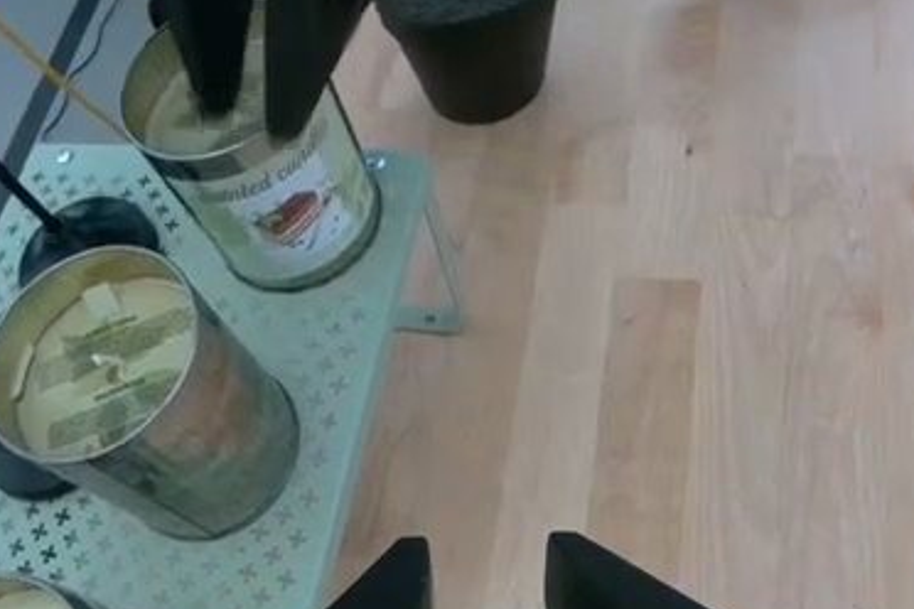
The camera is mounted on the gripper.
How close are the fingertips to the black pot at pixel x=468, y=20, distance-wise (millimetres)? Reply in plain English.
The black pot is located 407 mm from the end effector's fingertips.
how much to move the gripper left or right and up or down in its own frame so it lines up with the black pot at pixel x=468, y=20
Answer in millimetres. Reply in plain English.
The in-plane displacement from the gripper axis to the black pot at pixel x=468, y=20 amounts to 22 mm right and 115 mm up.
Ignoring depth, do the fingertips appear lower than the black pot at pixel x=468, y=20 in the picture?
Yes.
